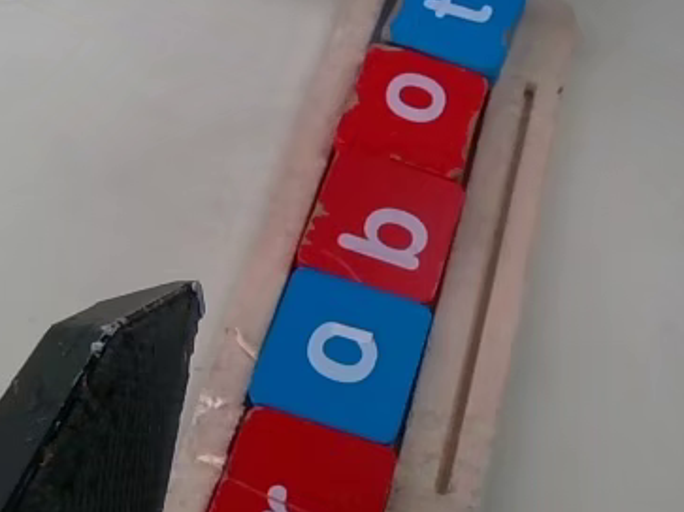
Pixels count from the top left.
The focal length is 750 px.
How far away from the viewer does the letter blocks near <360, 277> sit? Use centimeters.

15.7cm.

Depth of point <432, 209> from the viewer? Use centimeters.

16.3cm.

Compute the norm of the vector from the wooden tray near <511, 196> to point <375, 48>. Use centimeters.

5.0cm.

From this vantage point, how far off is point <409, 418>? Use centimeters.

14.7cm.

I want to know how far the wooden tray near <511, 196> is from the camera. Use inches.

6.6in.

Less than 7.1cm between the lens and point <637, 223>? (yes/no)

No.

